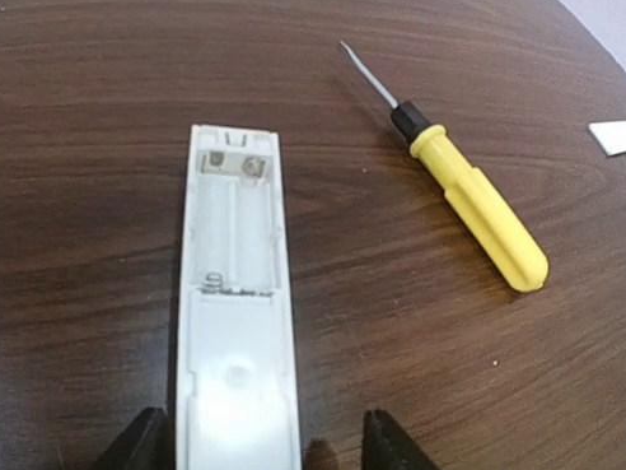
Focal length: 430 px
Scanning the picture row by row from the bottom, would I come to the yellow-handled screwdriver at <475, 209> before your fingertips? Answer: no
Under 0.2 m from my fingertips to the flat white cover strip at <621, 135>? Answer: no
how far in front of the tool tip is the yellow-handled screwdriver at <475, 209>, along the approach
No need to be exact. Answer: roughly 0.08 m
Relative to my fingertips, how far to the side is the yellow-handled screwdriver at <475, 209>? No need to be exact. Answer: right 0.09 m
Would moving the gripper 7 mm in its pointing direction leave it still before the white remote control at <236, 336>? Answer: yes
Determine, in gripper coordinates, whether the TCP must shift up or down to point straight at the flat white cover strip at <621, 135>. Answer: up
